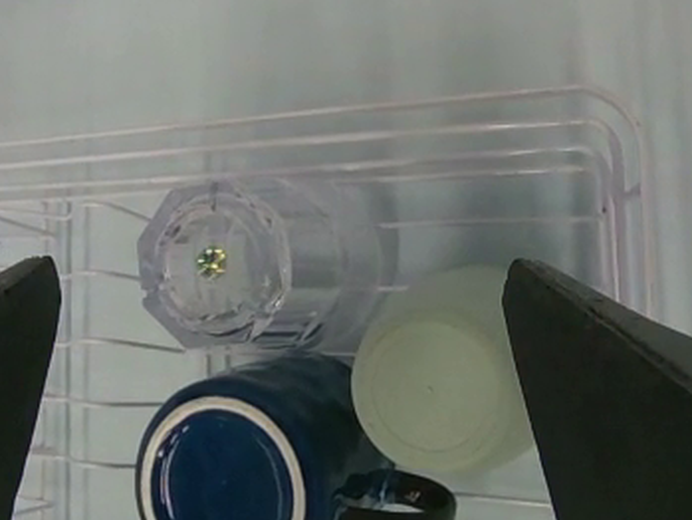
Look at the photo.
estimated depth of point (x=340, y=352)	382 mm.
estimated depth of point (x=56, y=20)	459 mm.
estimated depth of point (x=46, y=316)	141 mm.
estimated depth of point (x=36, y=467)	465 mm.
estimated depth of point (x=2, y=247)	475 mm.
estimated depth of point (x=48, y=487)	461 mm.
